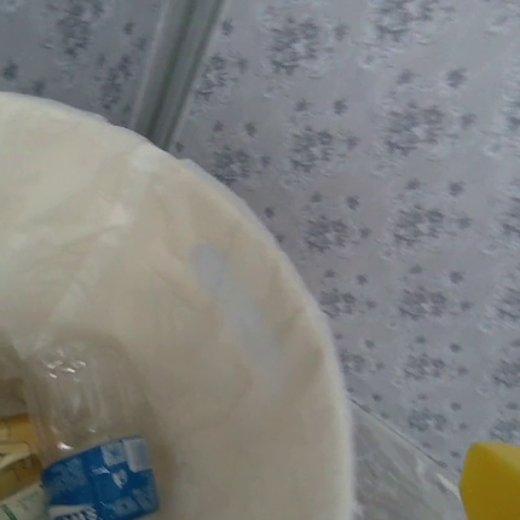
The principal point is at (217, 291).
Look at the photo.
I'm trying to figure out where the white bag liner is compared to the tips of the gripper fingers. Can you give me x, y, z in inches? The axes follow the camera: x forward, y left, z up.
Answer: [6.2, -0.3, 0.1]
Relative to the point where the closed fingertips meet, find the position of the blue-labelled bottle along the camera axes x forward, y left, z up. Give the answer in inches.
Answer: [6.9, 2.7, -3.0]
